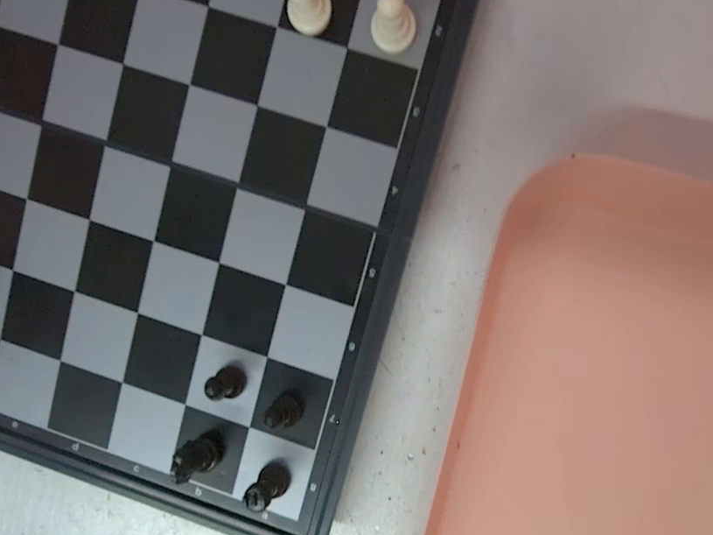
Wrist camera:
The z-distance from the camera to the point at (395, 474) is 0.237 metres.
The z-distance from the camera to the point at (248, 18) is 0.238 metres.
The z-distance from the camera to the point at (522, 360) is 0.229 metres.
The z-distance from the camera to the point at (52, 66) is 0.250 metres.
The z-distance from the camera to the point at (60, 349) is 0.244 metres.
